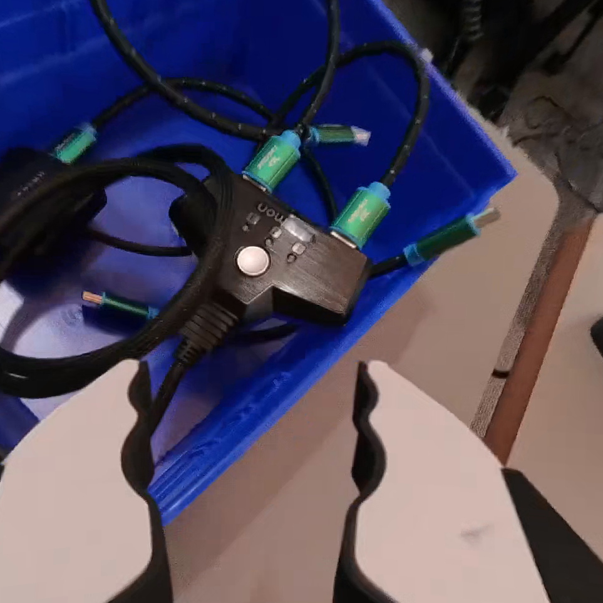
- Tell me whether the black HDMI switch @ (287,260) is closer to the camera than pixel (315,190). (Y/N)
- Y
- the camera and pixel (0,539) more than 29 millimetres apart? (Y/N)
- Y
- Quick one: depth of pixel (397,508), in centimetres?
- 7.9 centimetres
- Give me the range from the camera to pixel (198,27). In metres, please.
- 0.347 metres
